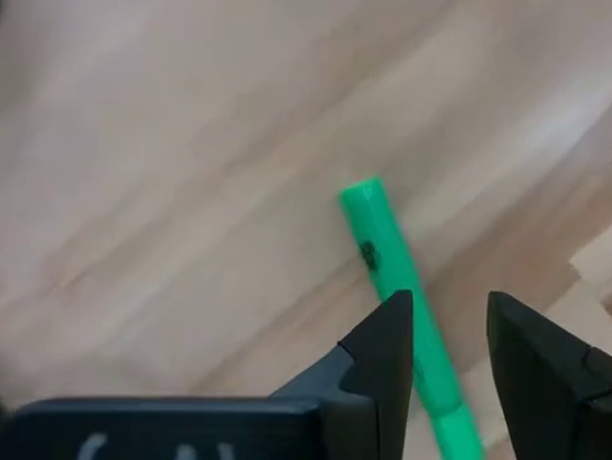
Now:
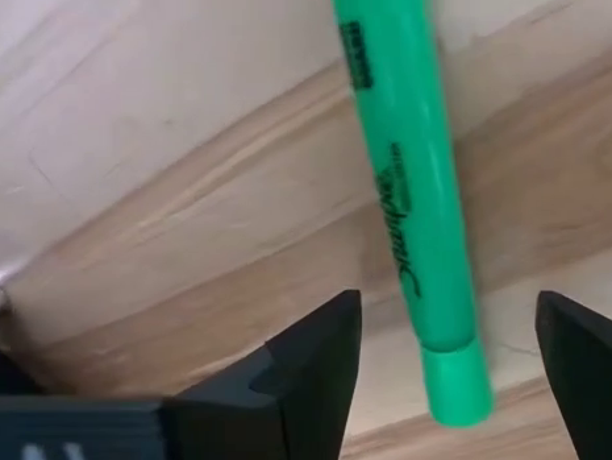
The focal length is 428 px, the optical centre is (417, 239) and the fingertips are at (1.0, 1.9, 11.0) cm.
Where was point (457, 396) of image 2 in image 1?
[459, 448]
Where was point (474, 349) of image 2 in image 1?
[462, 413]
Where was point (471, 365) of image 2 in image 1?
[464, 425]
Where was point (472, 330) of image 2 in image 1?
[459, 398]
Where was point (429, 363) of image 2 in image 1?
[437, 427]
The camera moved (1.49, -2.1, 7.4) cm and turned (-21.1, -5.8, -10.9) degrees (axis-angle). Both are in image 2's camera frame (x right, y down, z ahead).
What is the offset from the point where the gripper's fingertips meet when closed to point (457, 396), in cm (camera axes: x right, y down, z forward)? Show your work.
Same point in image 1: (459, 448)
Lens distortion: small
With the camera's turn undone = (459, 448) rotated by (21.1, 5.8, 10.9) degrees = (474, 285)
Parallax in y = 285 - 396 = -111 px
Pixels from centre = 285 - 239 = 46 px
Depth = (focal length * move down - pixels from centre * move ahead) / parallax = (428 * (-2.1) - 46 * 7.4) / (-111) = (-898.8 - 340.4) / (-111) = -1239.2 / (-111) = 11.2 cm
Right of the camera = (x - centre x) * depth / focal length = (457 - 417) * 11.2 / 428 = 1.0 cm
Down from the camera = (y - centre y) * depth / focal length = (396 - 239) * 11.2 / 428 = 4.1 cm
From the fingertips = (right, down, depth) - fingertips = (1.0, 4.1, 11.2) - (1.0, 1.9, 11.0) = (0.0, 2.2, 0.2) cm
Between the fingers? no
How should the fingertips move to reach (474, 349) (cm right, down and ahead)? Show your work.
Same point in image 1: (462, 413)
Lens distortion: small
With the camera's turn undone = (462, 413) rotated by (21.1, 5.8, 10.9) degrees = (484, 257)
Parallax in y = 257 - 349 = -92 px
Pixels from centre = 257 - 239 = 18 px
Depth = (focal length * move down - pixels from centre * move ahead) / parallax = (428 * (-2.1) - 18 * 7.4) / (-92) = (-898.8 - 133.2) / (-92) = -1032 / (-92) = 11.2 cm
Right of the camera = (x - centre x) * depth / focal length = (474 - 417) * 11.2 / 428 = 1.5 cm
Down from the camera = (y - centre y) * depth / focal length = (349 - 239) * 11.2 / 428 = 2.9 cm
From the fingertips = (right, down, depth) - fingertips = (1.5, 2.9, 11.2) - (1.0, 1.9, 11.0) = (0.5, 1.0, 0.2) cm
Between the fingers? maybe
